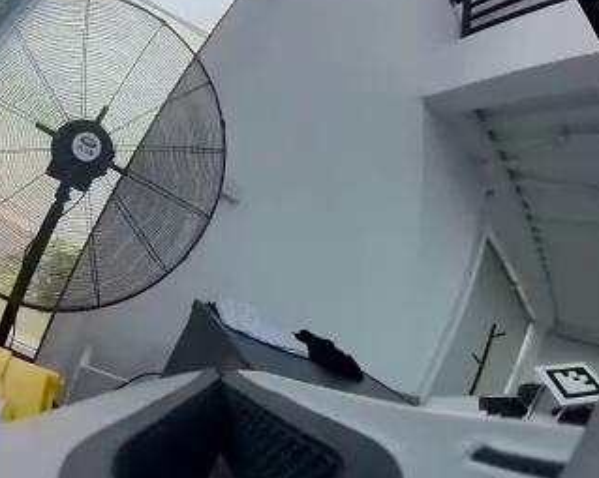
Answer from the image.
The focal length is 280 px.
How far away from the viewer does the spot at pixel (x=365, y=199) sit? Answer in m. Leave out the unit.
1.423

Is it the spot at pixel (x=352, y=62) or the spot at pixel (x=203, y=330) that's closer to the camera?
spot at pixel (x=203, y=330)

Depth-wise, the spot at pixel (x=184, y=272) or the spot at pixel (x=130, y=169): which comes first?
spot at pixel (x=130, y=169)

What's the straight distance from the spot at pixel (x=130, y=169) over to the spot at pixel (x=353, y=119)? Answer in m. Leave out the unit.
1.080

